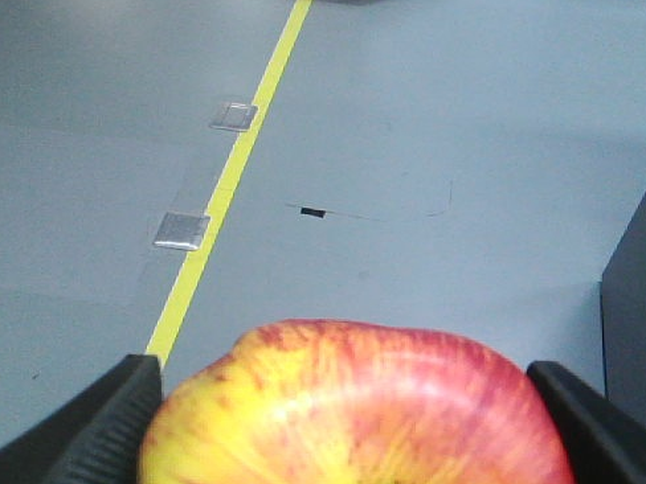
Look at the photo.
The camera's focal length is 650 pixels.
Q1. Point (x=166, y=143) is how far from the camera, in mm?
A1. Point (x=166, y=143) sits about 1903 mm away.

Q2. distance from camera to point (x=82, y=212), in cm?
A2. Somewhere near 175 cm.

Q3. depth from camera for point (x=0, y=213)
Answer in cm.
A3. The depth is 176 cm.

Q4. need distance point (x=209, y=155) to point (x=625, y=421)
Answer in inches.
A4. Looks like 71 in.

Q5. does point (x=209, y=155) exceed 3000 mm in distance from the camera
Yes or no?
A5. No.

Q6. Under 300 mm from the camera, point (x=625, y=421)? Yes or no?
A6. Yes.

